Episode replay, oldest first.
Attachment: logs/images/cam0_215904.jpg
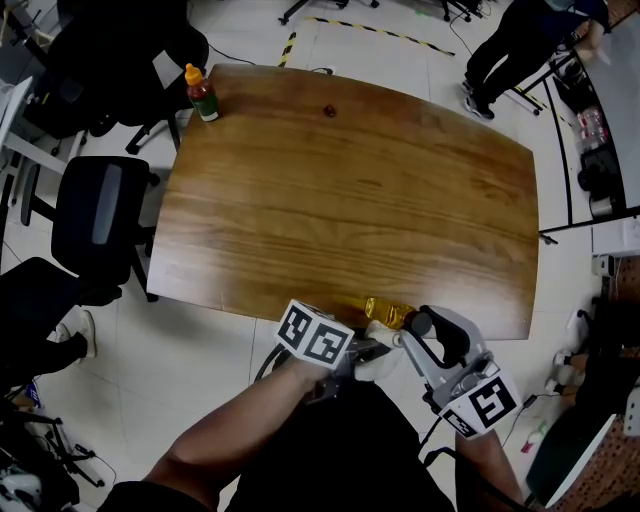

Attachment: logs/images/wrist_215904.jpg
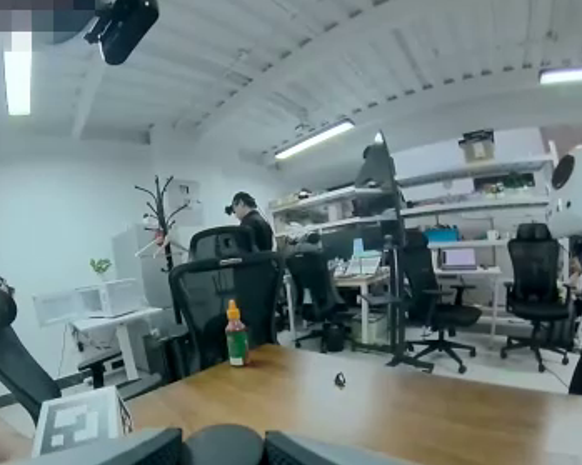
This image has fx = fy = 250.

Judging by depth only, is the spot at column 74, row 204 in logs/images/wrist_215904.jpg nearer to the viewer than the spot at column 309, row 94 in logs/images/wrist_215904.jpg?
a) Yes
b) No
a
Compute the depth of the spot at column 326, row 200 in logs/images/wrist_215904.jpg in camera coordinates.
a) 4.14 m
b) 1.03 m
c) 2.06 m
a
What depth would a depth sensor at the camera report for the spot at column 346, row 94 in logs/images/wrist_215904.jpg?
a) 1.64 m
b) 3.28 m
b
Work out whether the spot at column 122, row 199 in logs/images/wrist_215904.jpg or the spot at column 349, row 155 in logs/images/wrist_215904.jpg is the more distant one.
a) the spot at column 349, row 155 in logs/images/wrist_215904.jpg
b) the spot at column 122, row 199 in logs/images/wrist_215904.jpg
a
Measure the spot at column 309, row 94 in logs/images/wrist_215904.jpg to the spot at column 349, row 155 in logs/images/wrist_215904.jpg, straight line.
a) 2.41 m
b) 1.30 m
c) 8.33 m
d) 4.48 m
b
